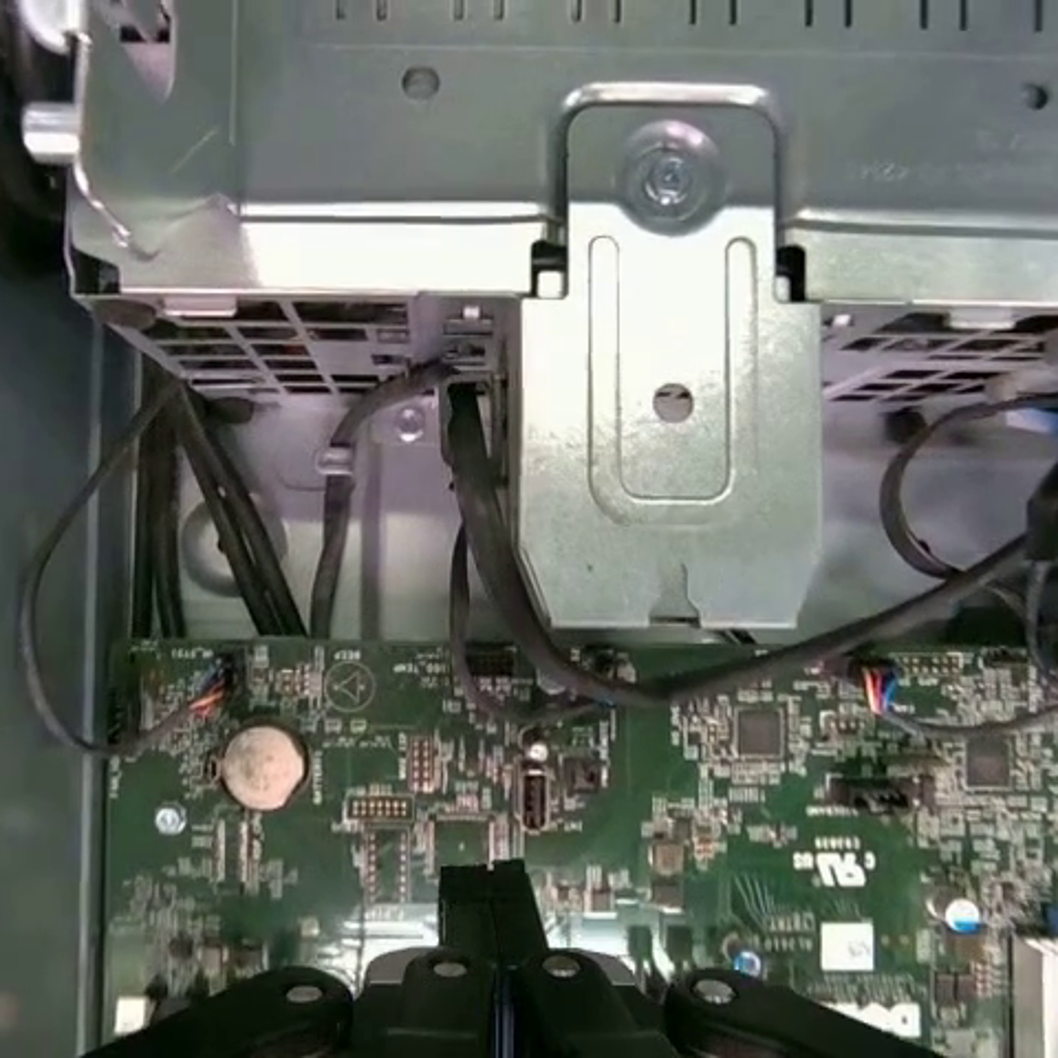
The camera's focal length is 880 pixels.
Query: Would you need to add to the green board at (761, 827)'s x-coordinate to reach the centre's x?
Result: no
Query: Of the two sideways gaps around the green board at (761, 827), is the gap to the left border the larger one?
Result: yes
